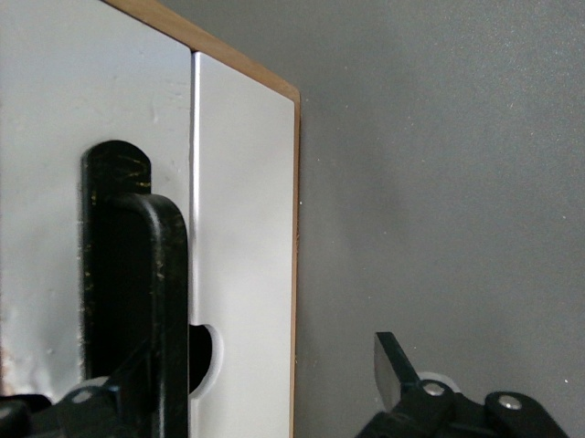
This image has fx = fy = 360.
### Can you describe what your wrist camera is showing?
A close view of a pale, wood-edged panel with a black handle on it, next to a speckled grey surface, with black gripper parts along the bottom.

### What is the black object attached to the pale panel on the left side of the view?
It's a black handle.

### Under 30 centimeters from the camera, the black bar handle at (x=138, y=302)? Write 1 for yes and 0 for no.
1

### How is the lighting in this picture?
It's fairly dim and uneven, with soft bright patches on the pale panel.

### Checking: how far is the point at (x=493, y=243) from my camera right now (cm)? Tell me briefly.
Approximately 22 centimeters.

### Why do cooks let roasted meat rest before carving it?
Resting helps the meat hold on to its juices when it's cut.

